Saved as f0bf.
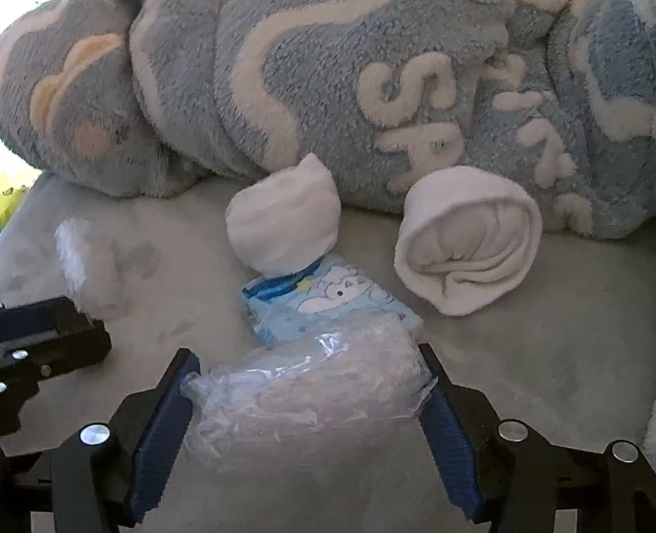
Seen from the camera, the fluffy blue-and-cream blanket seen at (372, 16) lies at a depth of 7 inches.
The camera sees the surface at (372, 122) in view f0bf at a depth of 7 inches.
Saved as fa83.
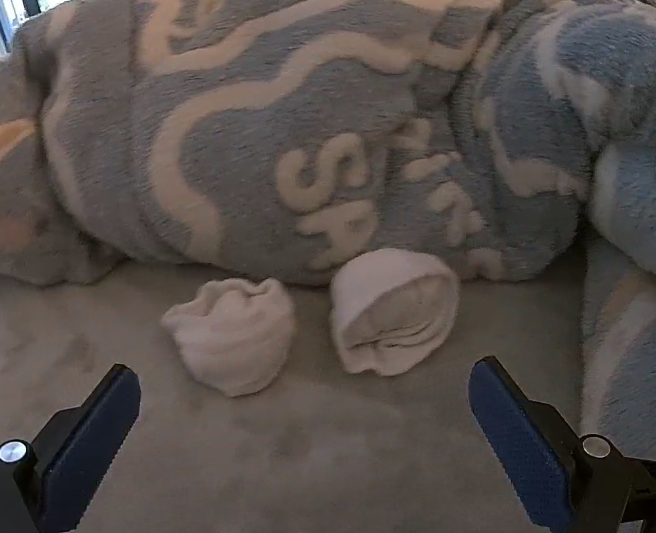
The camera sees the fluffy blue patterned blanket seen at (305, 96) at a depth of 8 inches.
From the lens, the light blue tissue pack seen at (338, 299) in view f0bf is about 7 inches away.
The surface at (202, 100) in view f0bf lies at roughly 8 inches from the camera.
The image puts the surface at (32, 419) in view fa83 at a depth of 7 inches.
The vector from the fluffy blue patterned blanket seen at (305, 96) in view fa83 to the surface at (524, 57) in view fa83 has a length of 5 inches.
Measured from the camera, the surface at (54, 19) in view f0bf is 7 inches away.
